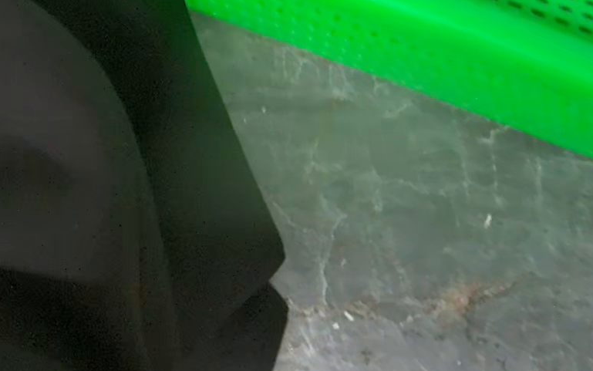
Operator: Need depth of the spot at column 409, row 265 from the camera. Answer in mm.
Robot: 263 millimeters
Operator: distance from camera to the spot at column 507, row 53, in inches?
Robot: 6.9 inches
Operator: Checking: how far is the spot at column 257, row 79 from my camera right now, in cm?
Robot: 25.1 centimeters
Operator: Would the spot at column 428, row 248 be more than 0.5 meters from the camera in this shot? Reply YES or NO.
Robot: NO
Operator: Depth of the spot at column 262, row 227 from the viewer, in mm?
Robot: 214 millimeters
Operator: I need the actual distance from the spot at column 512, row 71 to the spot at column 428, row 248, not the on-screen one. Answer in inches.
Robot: 4.1 inches
